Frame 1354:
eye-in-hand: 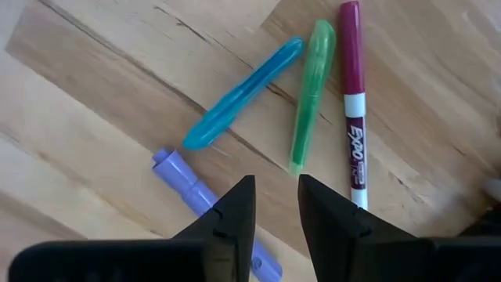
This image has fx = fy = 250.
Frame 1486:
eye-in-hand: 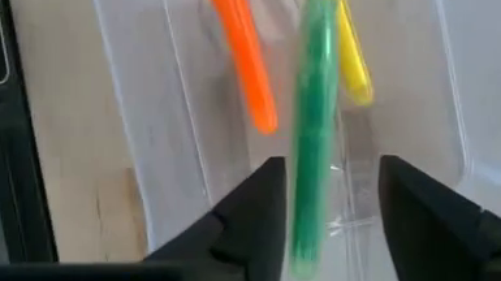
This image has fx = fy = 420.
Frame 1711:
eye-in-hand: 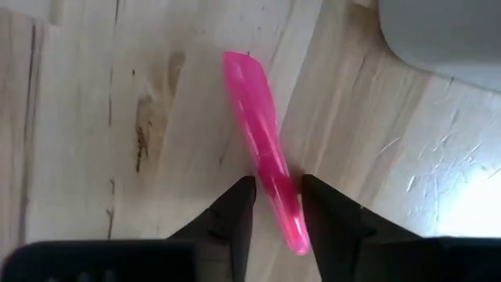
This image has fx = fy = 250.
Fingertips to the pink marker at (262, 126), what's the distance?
0.037 meters
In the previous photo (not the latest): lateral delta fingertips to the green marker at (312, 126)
left by 0.004 meters
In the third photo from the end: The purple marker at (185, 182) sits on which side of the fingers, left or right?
left
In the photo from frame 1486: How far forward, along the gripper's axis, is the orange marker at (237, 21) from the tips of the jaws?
0.077 meters
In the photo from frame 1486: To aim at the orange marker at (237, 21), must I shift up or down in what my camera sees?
up
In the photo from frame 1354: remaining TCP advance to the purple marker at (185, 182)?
0.041 meters
